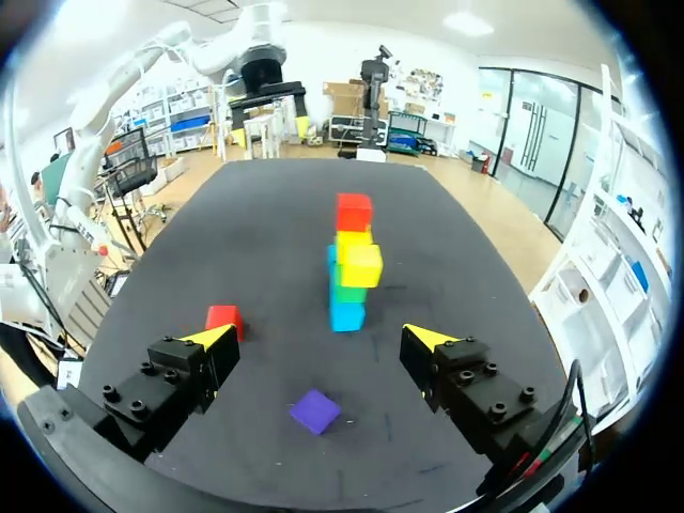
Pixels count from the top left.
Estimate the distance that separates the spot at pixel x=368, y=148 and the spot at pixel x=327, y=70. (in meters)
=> About 2.13m.
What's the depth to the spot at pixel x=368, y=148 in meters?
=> It's 2.45m away.
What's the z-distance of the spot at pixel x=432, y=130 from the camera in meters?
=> It's roughly 3.81m from the lens.
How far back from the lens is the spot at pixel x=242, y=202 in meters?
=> Roughly 0.46m.
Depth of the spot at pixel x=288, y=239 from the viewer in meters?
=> Around 0.36m.
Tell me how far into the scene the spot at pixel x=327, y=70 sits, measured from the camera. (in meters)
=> Close to 3.07m.
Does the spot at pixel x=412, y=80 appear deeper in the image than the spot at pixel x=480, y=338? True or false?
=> True
